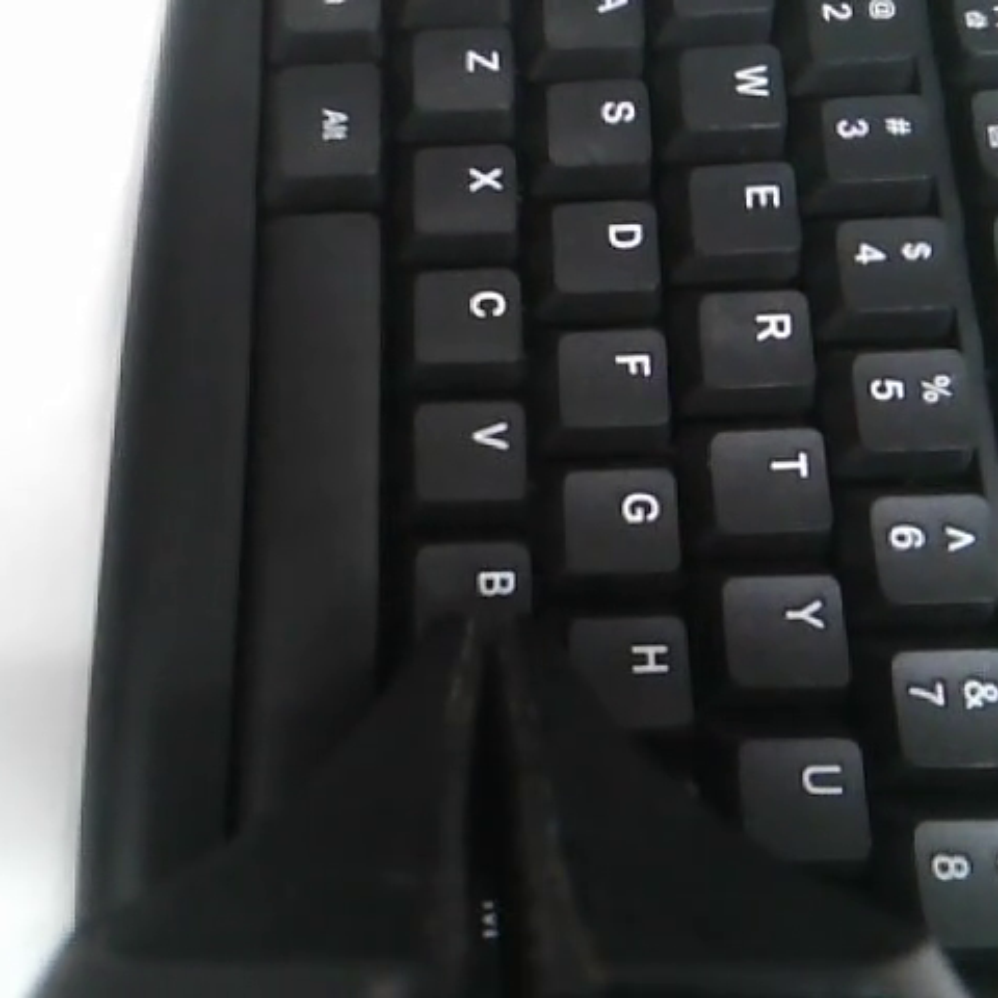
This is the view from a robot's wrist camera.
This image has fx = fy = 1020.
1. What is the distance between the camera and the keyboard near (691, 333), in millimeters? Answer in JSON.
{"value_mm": 136}
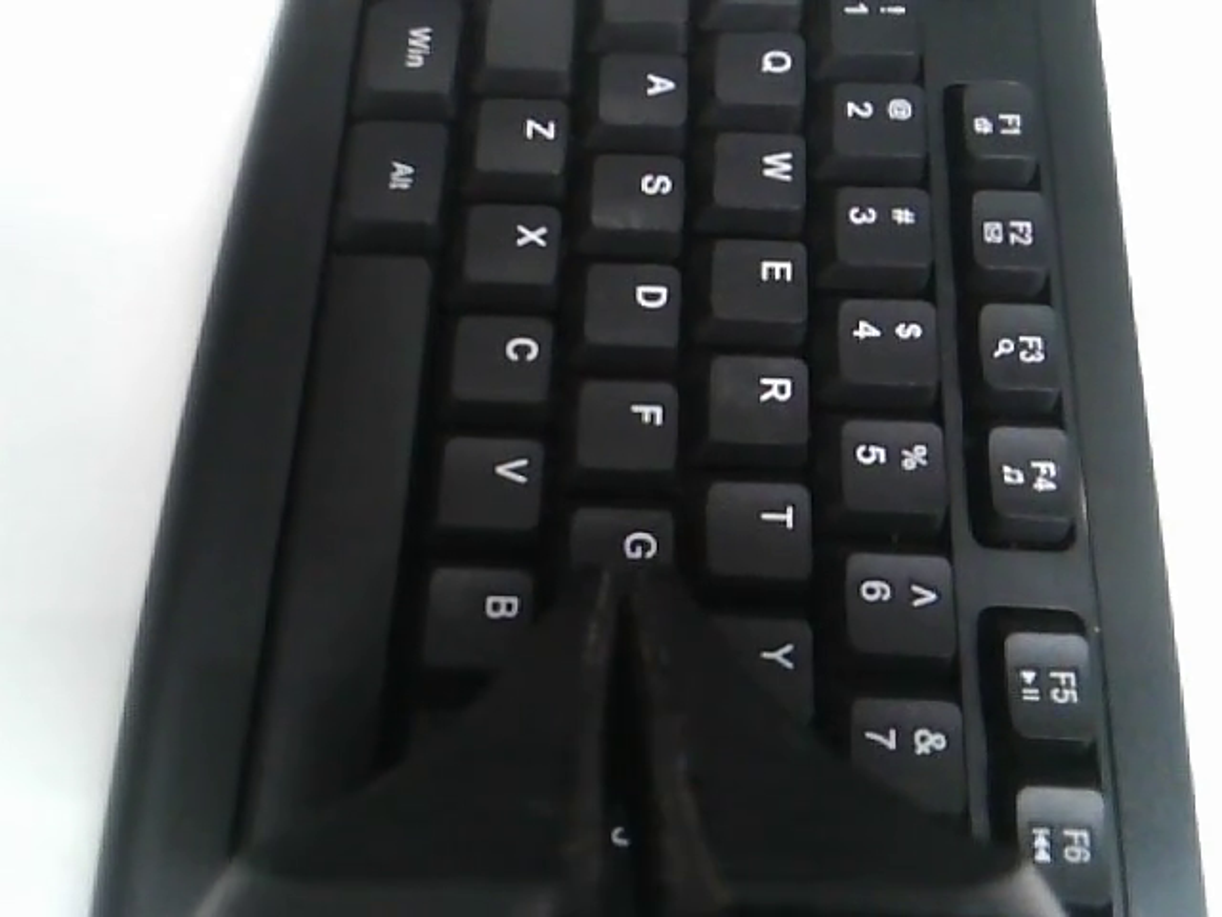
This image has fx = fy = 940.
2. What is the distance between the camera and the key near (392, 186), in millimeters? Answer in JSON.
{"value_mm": 149}
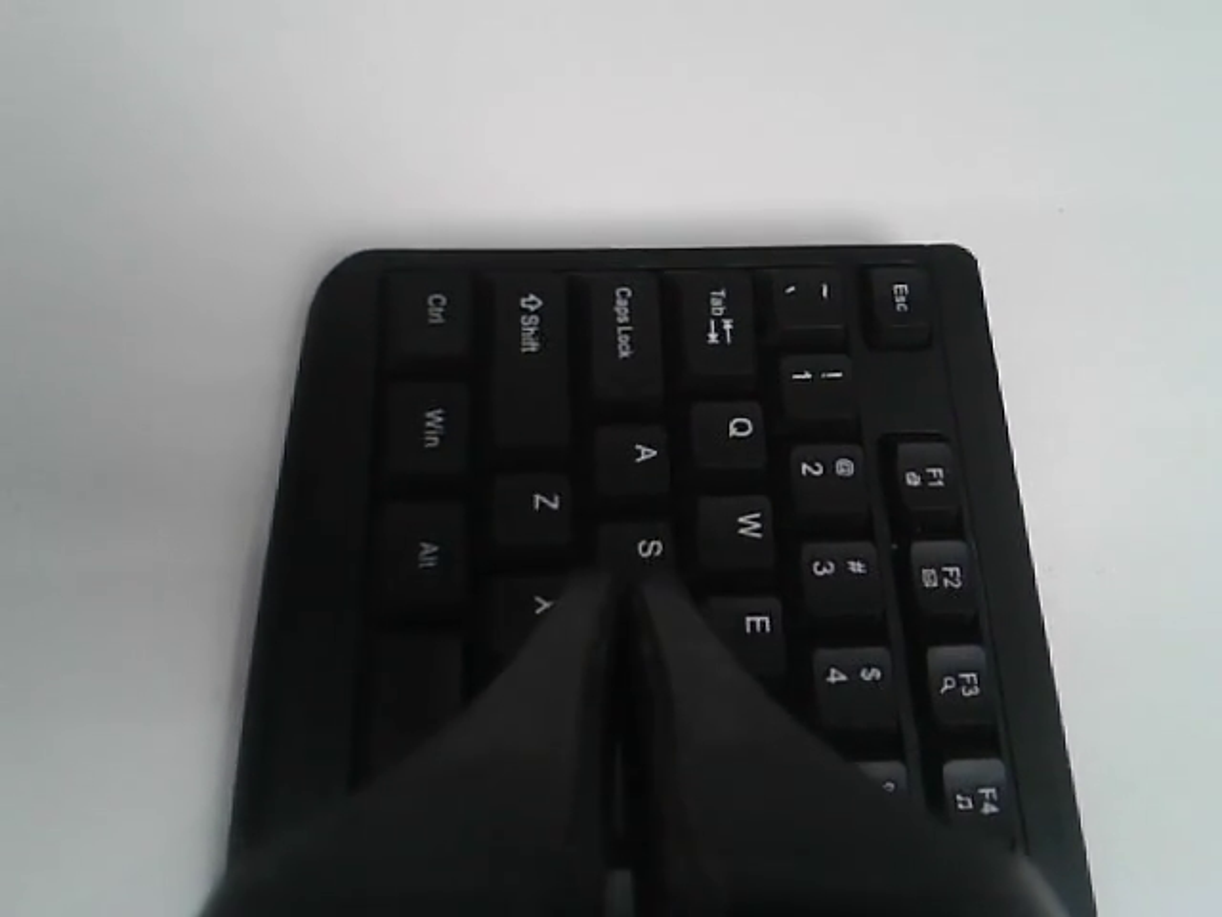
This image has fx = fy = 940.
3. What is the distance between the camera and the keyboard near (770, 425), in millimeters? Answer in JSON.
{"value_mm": 184}
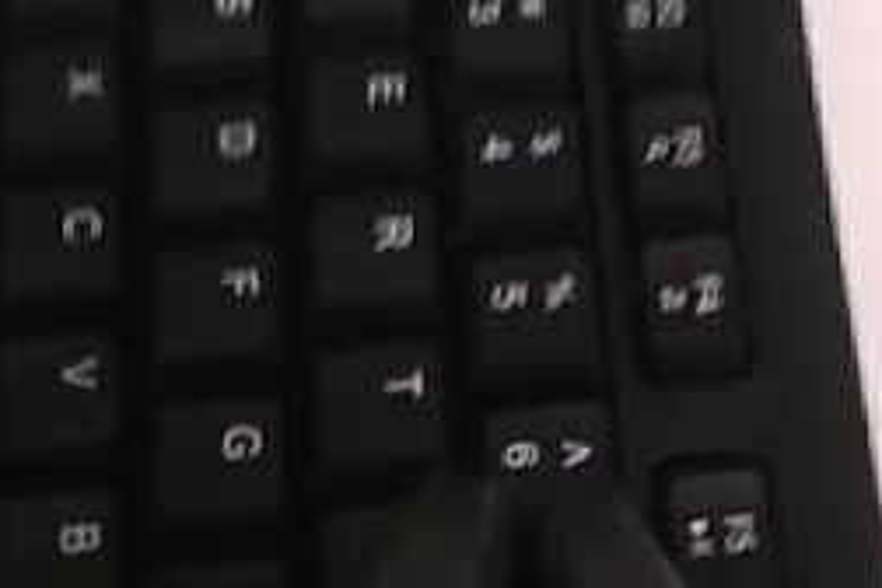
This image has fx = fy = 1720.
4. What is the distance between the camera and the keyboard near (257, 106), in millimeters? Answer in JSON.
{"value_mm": 215}
